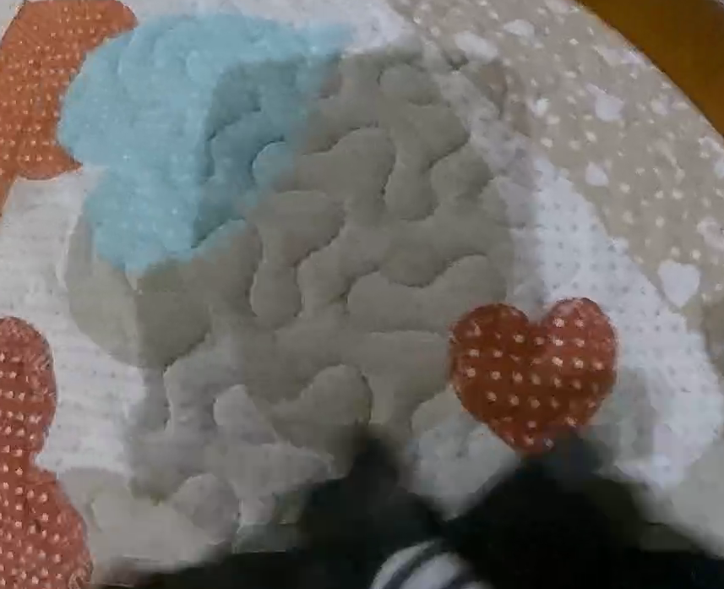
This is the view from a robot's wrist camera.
Say the depth of the spot at 411,381.

~124 millimeters.

At what distance from the camera does the spot at 155,220 appear?

~137 millimeters.

The spot at 167,168 vs the spot at 425,578: how much deeper into the scene is the first?

~35 millimeters.

Is it the spot at 457,62 or the spot at 333,479 that's farther from the camera?

The spot at 457,62.

Is the camera more than 70 millimeters away from the spot at 581,519?

Yep.

distance from the spot at 167,168 to the spot at 457,62?

~92 millimeters.

